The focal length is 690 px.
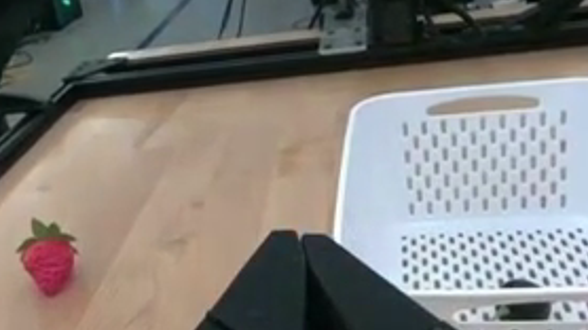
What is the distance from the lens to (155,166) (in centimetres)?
55.8

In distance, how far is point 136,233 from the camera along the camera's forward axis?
0.46m

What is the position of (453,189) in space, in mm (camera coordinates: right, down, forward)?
(94, 14, 417)

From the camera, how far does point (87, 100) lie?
2.413 feet

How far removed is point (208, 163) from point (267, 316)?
476 millimetres

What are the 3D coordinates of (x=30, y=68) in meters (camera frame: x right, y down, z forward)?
(-1.282, -0.468, 3.231)

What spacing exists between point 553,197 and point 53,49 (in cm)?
336.5

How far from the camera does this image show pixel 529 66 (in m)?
0.65

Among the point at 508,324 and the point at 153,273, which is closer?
the point at 508,324

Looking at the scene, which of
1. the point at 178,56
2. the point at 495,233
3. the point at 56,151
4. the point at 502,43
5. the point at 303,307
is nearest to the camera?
the point at 303,307

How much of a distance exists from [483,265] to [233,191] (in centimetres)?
19.4

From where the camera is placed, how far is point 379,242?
0.41m

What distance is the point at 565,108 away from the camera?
0.39 metres

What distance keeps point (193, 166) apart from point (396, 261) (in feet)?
0.71

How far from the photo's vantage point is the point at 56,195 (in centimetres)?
53.3

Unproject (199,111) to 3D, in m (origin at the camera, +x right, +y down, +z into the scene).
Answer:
(-0.092, -0.052, 0.656)

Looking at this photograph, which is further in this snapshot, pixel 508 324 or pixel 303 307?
pixel 508 324

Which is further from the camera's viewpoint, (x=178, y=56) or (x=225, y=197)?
(x=178, y=56)

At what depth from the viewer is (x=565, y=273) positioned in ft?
1.18

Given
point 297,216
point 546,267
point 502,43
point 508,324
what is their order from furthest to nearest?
point 502,43 → point 297,216 → point 546,267 → point 508,324

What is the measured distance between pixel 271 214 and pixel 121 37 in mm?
3177

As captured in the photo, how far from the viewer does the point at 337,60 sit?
0.70 m

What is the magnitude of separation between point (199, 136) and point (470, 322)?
0.40m
